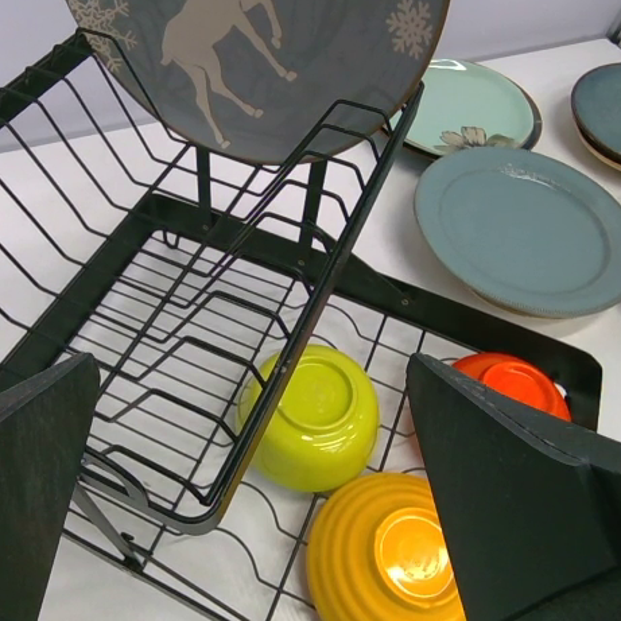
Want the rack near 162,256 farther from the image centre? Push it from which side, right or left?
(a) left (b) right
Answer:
(b)
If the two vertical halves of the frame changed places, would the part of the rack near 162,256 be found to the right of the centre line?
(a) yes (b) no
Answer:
(a)
